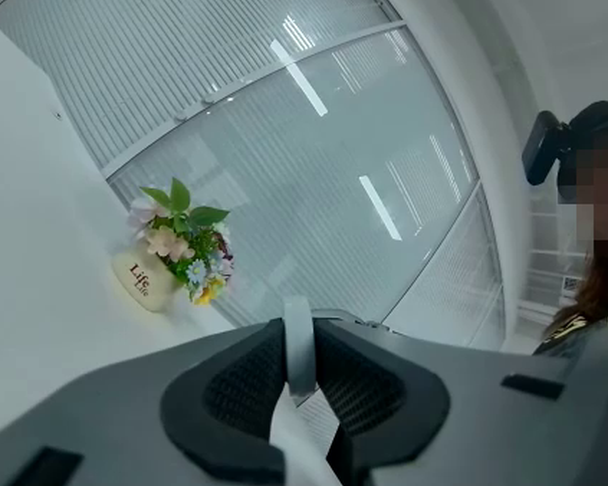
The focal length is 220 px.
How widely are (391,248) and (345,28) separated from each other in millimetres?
1001

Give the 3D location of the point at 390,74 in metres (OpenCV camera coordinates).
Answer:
(0.415, -0.767, 0.787)

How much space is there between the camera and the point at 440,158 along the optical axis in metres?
0.99

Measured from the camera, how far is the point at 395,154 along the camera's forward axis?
84.8 cm

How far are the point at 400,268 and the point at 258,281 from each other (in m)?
0.63

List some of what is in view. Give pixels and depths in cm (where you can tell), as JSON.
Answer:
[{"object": "case", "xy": [295, 341]}, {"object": "pot", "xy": [173, 258], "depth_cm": 30.7}]

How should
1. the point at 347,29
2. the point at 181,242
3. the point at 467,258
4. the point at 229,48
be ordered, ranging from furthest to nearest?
the point at 467,258 > the point at 347,29 > the point at 229,48 > the point at 181,242

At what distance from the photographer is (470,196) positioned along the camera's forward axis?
114.4 centimetres

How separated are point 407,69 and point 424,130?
0.33 meters

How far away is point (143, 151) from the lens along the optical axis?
477 mm

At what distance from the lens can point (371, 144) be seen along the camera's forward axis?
787 mm

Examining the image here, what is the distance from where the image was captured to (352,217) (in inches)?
31.31

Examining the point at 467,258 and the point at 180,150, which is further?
the point at 467,258

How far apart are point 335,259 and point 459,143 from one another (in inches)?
42.35

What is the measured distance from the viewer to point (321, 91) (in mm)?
668

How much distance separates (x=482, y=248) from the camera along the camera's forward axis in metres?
1.32

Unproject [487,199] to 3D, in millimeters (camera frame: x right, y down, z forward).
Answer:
(1297, -267, 1254)
